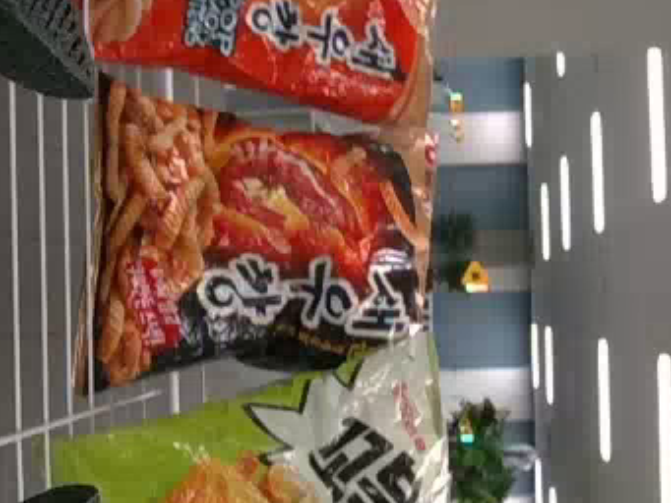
What's the z-distance of the black-and-orange bag at (254, 234) from the camera? Report lengths in centimeters. Round it. 42
please estimate depth for the surface at (246, 211)
Report lengths in centimeters. Round it. 42
I'd like to know the distance between the surface at (506, 28) and the black-and-orange bag at (254, 234). Report lengths in centimeters. Round it. 176
Which one is less deep in the scene, the surface at (506, 28) or the surface at (115, 346)? surface at (115, 346)
